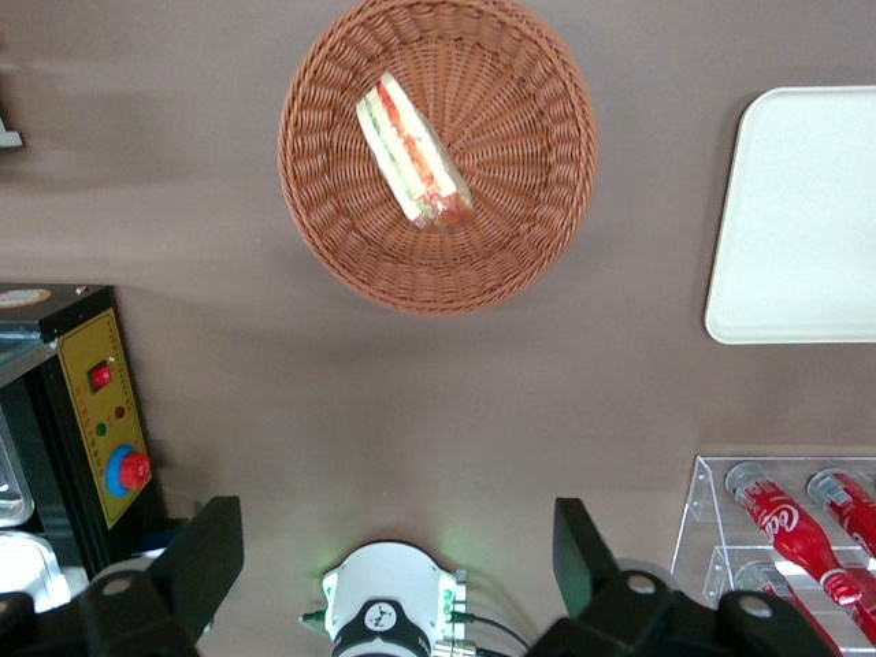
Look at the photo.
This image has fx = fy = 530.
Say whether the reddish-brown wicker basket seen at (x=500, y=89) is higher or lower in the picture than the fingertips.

Higher

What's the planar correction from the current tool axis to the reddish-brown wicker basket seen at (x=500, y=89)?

Right 7.0 cm, up 22.6 cm

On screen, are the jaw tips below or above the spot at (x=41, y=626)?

Above

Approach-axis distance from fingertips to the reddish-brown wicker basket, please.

Around 38.1 cm

